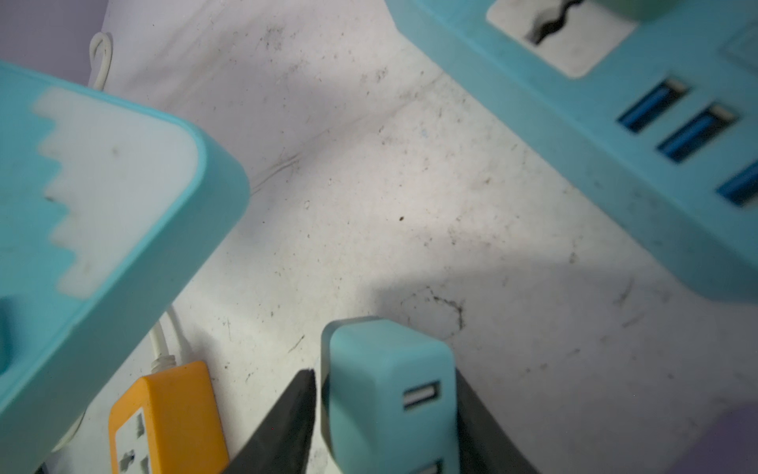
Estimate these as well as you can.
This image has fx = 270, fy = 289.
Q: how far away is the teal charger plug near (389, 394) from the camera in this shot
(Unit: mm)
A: 64 millimetres.
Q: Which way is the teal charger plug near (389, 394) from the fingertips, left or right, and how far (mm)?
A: 5 millimetres to the right.
